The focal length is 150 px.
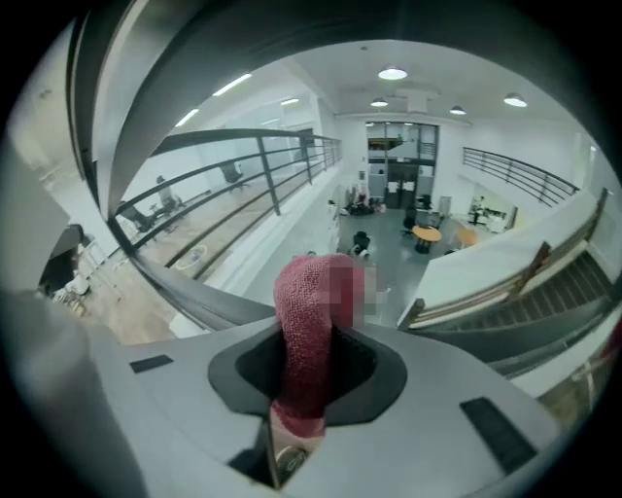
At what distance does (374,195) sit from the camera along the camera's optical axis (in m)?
7.42

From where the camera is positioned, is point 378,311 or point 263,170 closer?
point 263,170

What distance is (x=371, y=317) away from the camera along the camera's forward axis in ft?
10.27

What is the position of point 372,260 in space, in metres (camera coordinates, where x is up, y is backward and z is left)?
(-0.493, -4.728, -2.116)

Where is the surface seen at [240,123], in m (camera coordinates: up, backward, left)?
(4.202, -3.876, 2.382)

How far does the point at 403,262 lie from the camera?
4.44 m

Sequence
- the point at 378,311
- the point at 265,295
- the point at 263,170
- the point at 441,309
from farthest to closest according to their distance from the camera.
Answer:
the point at 378,311, the point at 441,309, the point at 263,170, the point at 265,295

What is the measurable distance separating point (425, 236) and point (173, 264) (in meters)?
5.76

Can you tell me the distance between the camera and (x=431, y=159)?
213.60 inches

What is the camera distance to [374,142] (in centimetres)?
592.4

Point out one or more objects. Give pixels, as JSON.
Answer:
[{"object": "cloth", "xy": [308, 302]}]

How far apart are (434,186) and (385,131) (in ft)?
12.29

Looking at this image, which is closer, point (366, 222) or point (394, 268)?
point (394, 268)

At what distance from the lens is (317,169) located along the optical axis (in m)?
3.27

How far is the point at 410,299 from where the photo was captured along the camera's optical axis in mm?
3369

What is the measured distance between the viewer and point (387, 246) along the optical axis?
16.997ft

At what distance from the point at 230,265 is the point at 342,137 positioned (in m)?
7.57

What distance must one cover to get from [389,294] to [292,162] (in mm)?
3857
